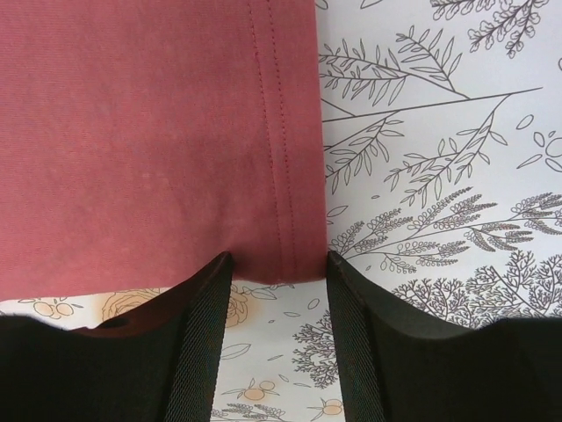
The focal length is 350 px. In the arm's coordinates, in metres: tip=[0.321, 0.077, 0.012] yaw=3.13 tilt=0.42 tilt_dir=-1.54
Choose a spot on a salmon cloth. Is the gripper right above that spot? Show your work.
Salmon cloth: pixel (161, 140)
Where the gripper would land: (278, 258)
Gap right in the picture ≈ -0.044 m
Gap up in the picture ≈ 0.051 m
Picture right, in the arm's axes = (cos(yaw), sin(yaw)) = (cos(3.13), sin(3.13)) = (-1.000, 0.012)
Picture up, in the arm's axes = (-sin(yaw), cos(yaw)) = (-0.012, -1.000)
Move = gap right × picture right + gap up × picture up = -0.044 × (-1.000, 0.012) + 0.051 × (-0.012, -1.000) = (0.043, -0.052) m
Target = tip + move = (0.321, 0.077) + (0.043, -0.052) = (0.364, 0.025) m
Length of the move = √(0.043² + (-0.052)²) = 0.067 m
Lined up (within 0.02 m)? 0.067 ≥ 0.02, so no
